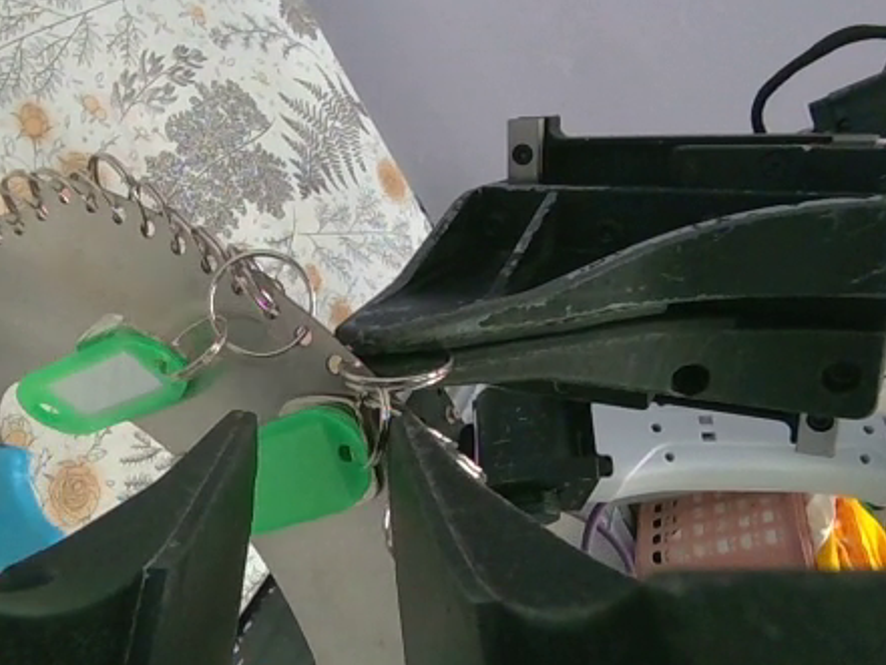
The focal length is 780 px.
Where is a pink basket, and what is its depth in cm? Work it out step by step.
Pixel: (696, 533)
Endpoints: (638, 536), (808, 527)
Size in the image = sqrt((808 - 638)^2 + (536 - 527)^2) = 170 px
Actual size: about 17.1 cm
Distance from the camera = focal length * actual size / size in the image = 780 * 17.1 / 170 = 78.5 cm
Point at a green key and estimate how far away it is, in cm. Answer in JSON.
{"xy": [119, 378], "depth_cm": 17.1}
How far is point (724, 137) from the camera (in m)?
0.195
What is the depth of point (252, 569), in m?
0.442
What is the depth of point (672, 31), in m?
0.640
